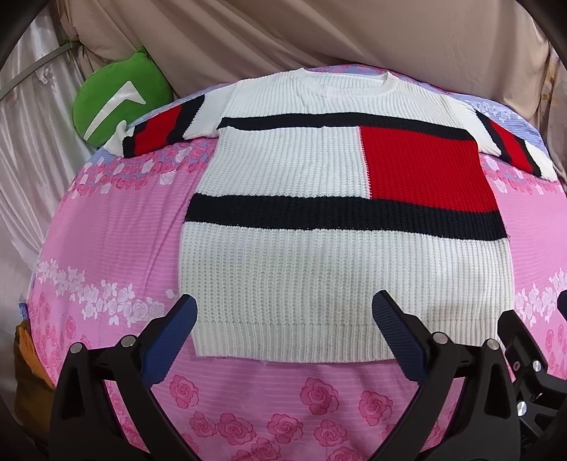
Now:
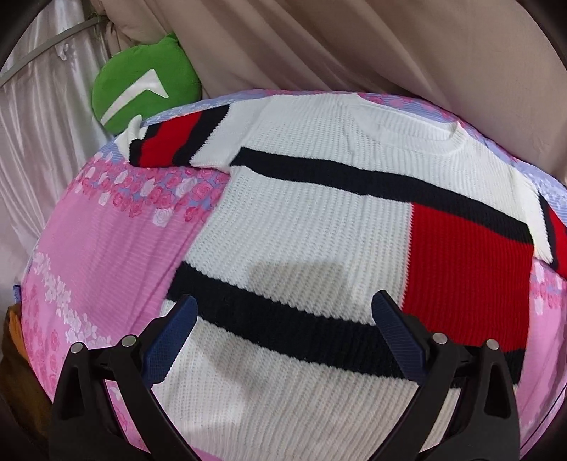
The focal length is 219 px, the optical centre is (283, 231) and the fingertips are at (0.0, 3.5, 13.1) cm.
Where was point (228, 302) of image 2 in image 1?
[238, 207]
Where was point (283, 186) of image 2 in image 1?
[261, 133]
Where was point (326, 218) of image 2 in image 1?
[297, 144]
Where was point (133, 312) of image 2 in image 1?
[153, 250]
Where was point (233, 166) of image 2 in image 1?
[220, 128]
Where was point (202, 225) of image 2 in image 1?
[204, 169]
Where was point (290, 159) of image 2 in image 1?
[261, 118]
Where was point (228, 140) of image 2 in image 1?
[210, 116]
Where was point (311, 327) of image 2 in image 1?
[305, 206]
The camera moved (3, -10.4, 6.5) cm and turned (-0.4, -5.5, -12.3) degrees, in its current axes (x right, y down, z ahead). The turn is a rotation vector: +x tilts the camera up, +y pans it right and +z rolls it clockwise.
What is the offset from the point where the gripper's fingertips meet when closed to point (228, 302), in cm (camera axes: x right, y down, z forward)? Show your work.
In image 1: (238, 207)
Lens distortion: small
Corrected for the turn = (238, 207) rotated by (0.4, 5.5, 12.3) degrees = (266, 199)
Disparity in y = 199 - 302 = -103 px
Pixels from centre = 199 - 231 = -32 px
Depth = (focal length * move down - pixels from centre * move ahead) / disparity = (219 * (-10.4) - (-32) * 6.5) / (-103) = (-2277.6 - (-208)) / (-103) = -2069.6 / (-103) = 20.1 cm
Right of the camera: about -5.3 cm
Down from the camera: about 6.9 cm
From the fingertips = (right, down, depth) - fingertips = (-5.3, 6.9, 20.1) - (0.0, 3.5, 13.1) = (-5.3, 3.4, 7.0) cm
Would closing now pinch that exact spot? no
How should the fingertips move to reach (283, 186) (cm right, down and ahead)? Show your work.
In image 1: (261, 133)
Lens distortion: too large to triangulate
Estimated depth: about 25.3 cm
Right of the camera = (x - centre x) * depth / focal length = (283 - 283) * 25.3 / 219 = 0.0 cm
Down from the camera = (y - centre y) * depth / focal length = (186 - 231) * 25.3 / 219 = -5.2 cm
From the fingertips = (right, down, depth) - fingertips = (0.0, -5.2, 25.3) - (0.0, 3.5, 13.1) = (0.0, -8.7, 12.2) cm
Would closing now pinch that exact spot? no
